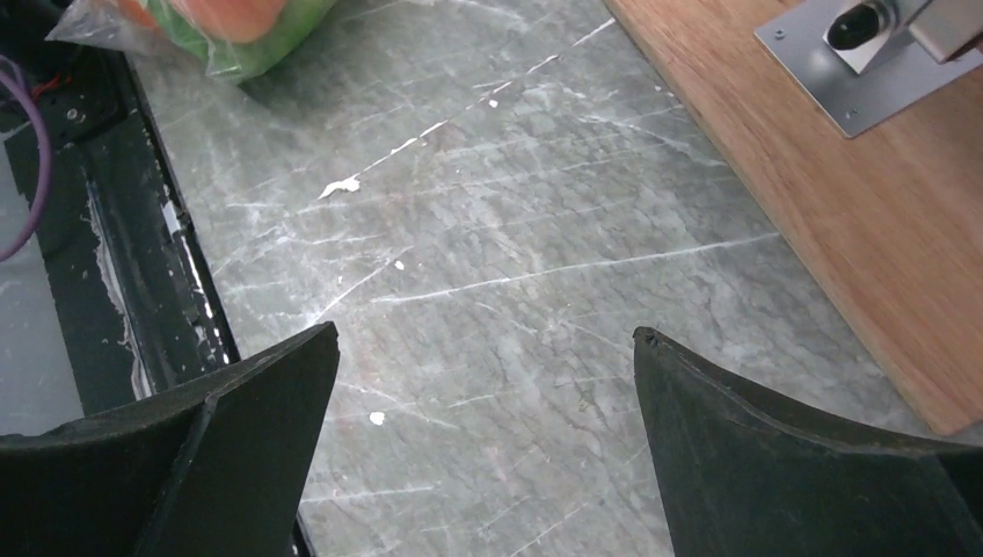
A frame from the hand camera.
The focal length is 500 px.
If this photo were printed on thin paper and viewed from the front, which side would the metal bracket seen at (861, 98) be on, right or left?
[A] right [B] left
A
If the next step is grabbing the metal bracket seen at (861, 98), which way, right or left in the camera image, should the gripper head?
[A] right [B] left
A
